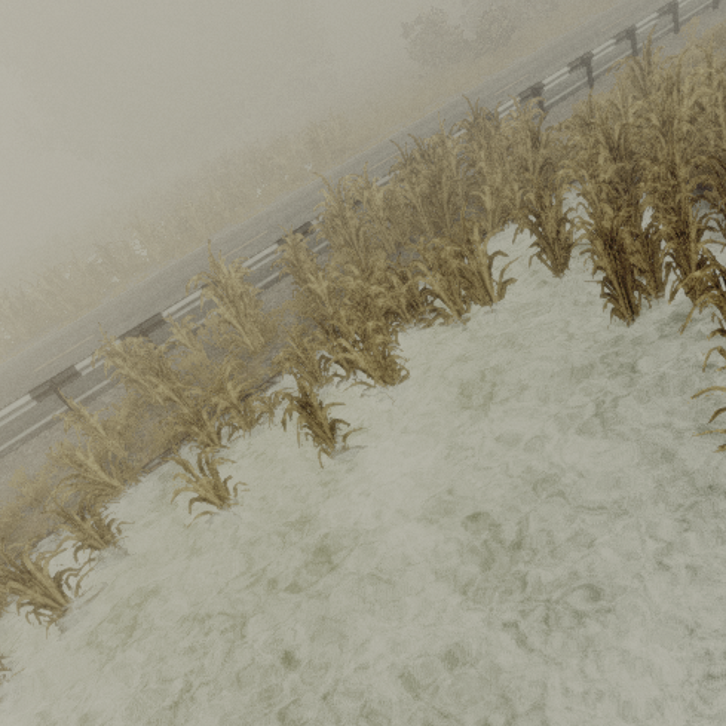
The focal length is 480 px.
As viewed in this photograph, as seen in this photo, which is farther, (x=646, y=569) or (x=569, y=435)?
(x=569, y=435)

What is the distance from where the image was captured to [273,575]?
5.95 metres

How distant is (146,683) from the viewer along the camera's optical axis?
18.1 ft

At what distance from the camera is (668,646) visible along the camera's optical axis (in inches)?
147

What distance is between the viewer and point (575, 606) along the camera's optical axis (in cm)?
424

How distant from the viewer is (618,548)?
4.39 meters

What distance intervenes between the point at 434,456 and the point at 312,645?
8.31 feet

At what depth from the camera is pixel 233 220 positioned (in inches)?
774

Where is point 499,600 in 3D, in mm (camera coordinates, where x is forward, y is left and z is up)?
(4596, -1282, -2217)

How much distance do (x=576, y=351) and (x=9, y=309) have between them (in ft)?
62.9

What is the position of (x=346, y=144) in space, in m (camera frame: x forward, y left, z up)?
(21.73, 0.77, 10.27)

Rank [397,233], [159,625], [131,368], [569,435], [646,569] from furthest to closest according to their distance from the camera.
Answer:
[397,233] > [131,368] > [159,625] > [569,435] > [646,569]

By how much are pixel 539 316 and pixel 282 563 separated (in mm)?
5050

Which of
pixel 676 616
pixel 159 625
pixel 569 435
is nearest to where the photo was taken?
pixel 676 616

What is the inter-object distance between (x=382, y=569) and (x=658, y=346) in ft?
13.8

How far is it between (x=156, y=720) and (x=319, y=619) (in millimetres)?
1940

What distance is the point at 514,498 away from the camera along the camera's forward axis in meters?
5.28

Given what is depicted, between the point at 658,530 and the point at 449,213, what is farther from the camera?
the point at 449,213

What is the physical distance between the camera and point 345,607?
524cm

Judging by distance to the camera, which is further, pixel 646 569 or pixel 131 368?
pixel 131 368
